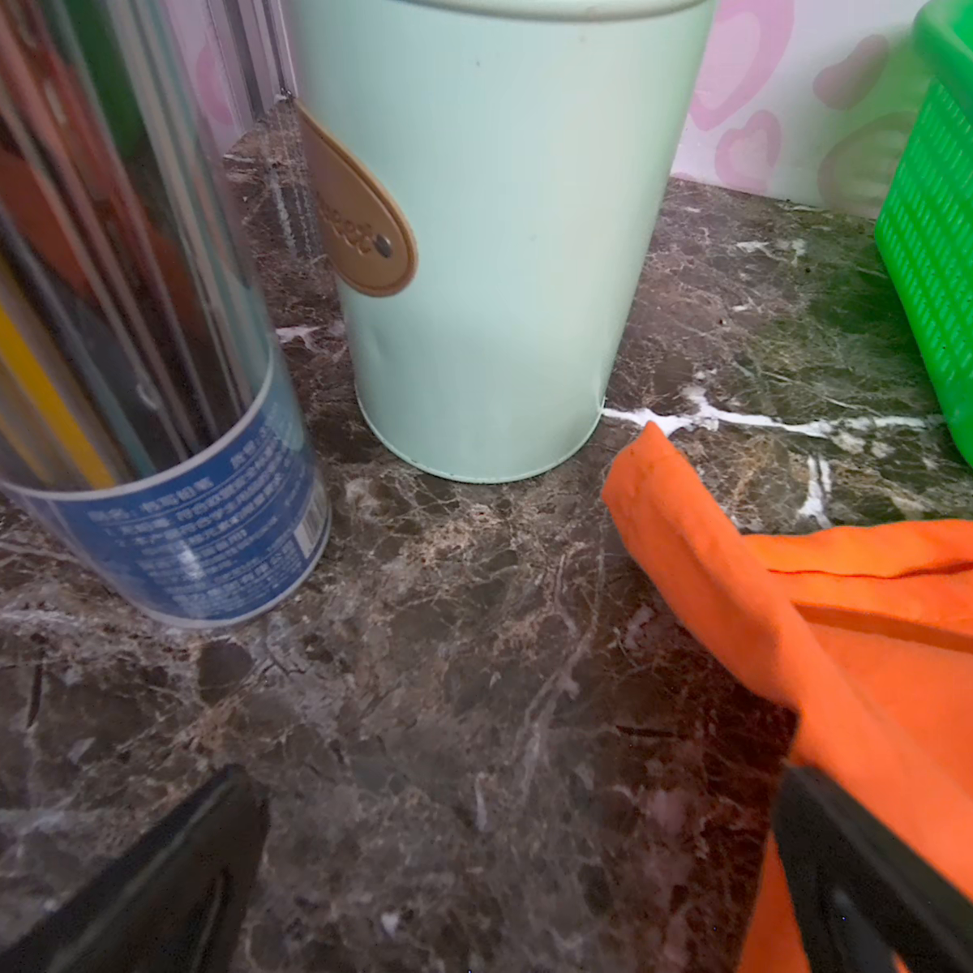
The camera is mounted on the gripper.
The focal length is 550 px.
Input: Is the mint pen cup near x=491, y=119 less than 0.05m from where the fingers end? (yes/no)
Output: no
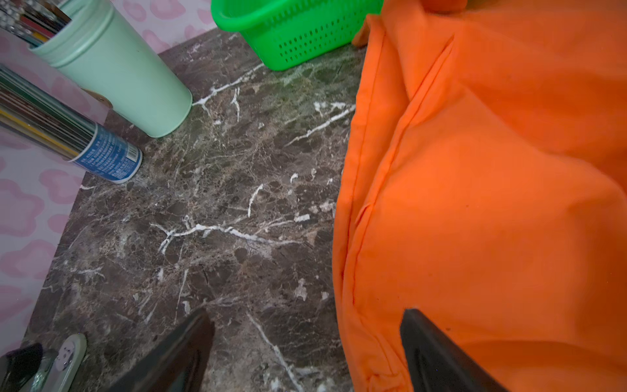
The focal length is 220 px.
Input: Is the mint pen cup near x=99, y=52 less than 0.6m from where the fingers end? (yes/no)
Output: yes
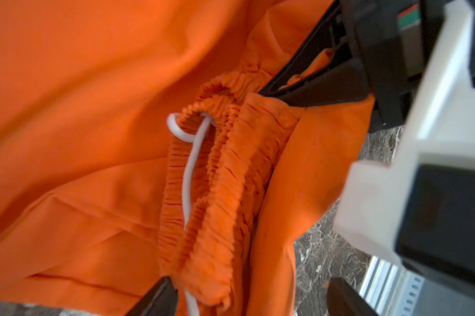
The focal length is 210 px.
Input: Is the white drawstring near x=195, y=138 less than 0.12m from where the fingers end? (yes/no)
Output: yes
